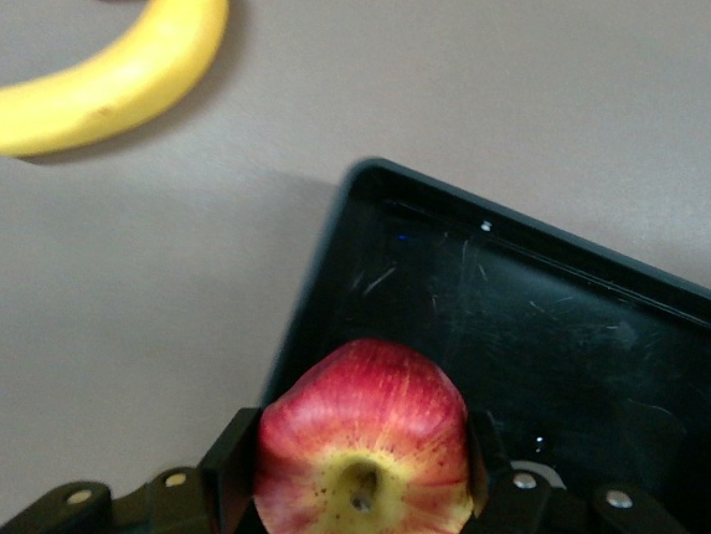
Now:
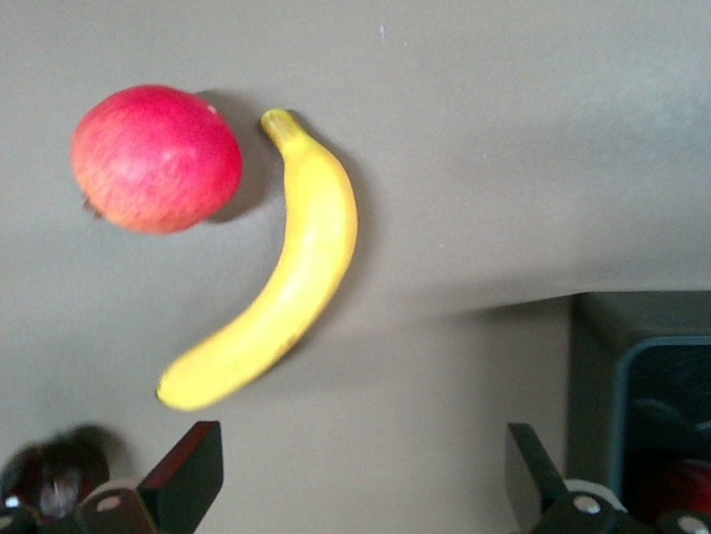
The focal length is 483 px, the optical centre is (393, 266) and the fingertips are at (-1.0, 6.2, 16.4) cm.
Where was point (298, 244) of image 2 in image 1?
[148, 24]
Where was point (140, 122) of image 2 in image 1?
out of view
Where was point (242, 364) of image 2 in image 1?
[48, 117]
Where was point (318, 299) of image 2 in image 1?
[147, 82]
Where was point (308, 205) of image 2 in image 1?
out of view
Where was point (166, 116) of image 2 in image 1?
out of view
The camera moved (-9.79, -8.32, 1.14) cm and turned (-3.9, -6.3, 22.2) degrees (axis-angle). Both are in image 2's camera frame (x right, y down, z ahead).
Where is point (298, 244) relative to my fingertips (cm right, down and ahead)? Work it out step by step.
In image 1: (148, 24)
Lens distortion: small
Corrected for the turn = (148, 24) rotated by (3.9, 6.3, -22.2) degrees = (129, 97)
Shift in x = 129 - 298 = -169 px
Pixels from centre = 129 - 393 = -264 px
Depth = (focal length × move right - pixels from centre × move ahead) / shift = (483 × (-9.79) - (-264) × 1.14) / (-169) = (-4728.57 - (-300.96)) / (-169) = -4427.61 / (-169) = 26.2 cm
Right of the camera = (x - centre x) × depth / focal length = (298 - 393) × 26.2 / 483 = -5.2 cm
Down from the camera = (y - centre y) × depth / focal length = (244 - 266) × 26.2 / 483 = -1.2 cm
From the fingertips = (right, down, depth) - fingertips = (-5.2, -1.2, 26.2) - (-1.0, 6.2, 16.4) = (-4.2, -7.4, 9.8) cm
Between the fingers? no
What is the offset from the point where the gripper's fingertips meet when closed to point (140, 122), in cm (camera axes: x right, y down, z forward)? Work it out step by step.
In image 1: out of view, so can't triangulate
Depth ≈ 22.0 cm
Right of the camera ≈ -11.7 cm
Down from the camera ≈ -6.6 cm
From the fingertips = (right, down, depth) - fingertips = (-11.7, -6.6, 22.0) - (-1.0, 6.2, 16.4) = (-10.7, -12.8, 5.6) cm
Between the fingers? no
